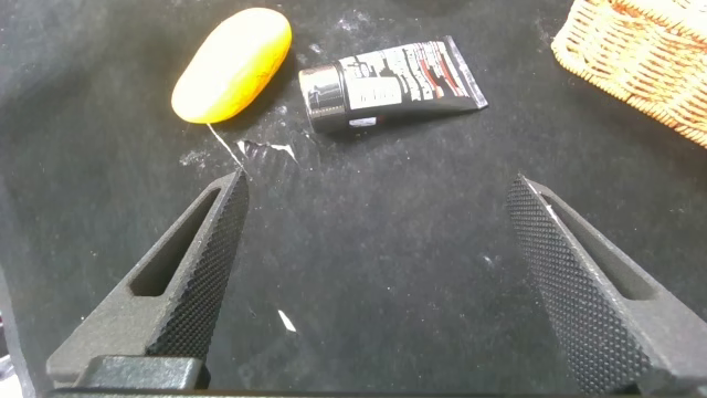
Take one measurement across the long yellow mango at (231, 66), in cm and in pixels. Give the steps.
Actual span ≈ 6.1 cm
Edge pixels: (202, 44), (262, 89)
Span in pixels = √((262 − 202)² + (89 − 44)²) = 75 px
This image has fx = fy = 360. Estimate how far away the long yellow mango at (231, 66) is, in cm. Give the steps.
Distance = focal length × actual span ÷ span in pixels = 360 × 6.1 ÷ 75 = 29.3 cm
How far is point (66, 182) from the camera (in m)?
0.34
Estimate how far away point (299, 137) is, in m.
0.29
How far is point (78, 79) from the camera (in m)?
0.39
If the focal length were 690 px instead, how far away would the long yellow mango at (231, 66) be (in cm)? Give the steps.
Distance = focal length × actual span ÷ span in pixels = 690 × 6.1 ÷ 75 = 56.1 cm
